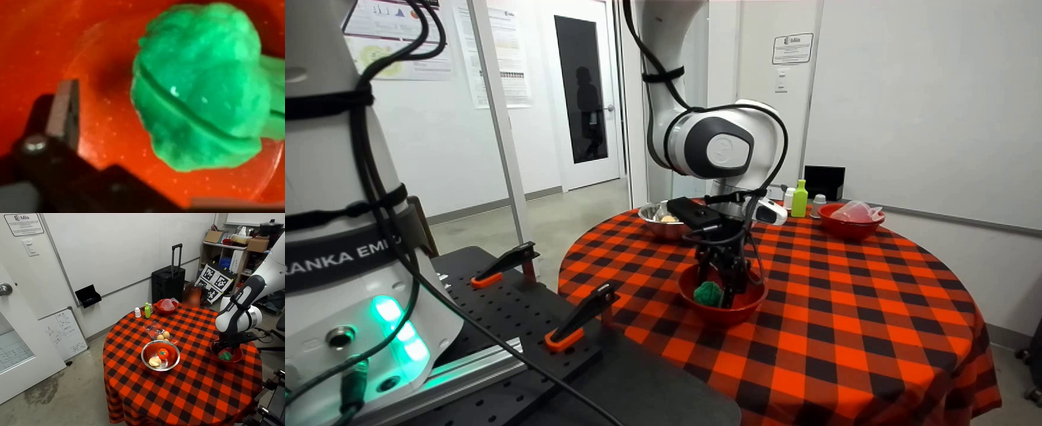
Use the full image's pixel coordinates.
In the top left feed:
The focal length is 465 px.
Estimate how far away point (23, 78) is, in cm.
17.3
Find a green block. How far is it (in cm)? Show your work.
Position in the image: (204, 89)
Edges: (180, 4), (252, 157)
Apparent span = √((252 - 180)² + (157 - 4)²) = 169 px
True span ≈ 5.1 cm
Distance from the camera = focal length × true span / apparent span = 465 × 5.1 / 169 = 14.0 cm
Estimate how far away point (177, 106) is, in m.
0.133
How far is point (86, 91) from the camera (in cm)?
18.1
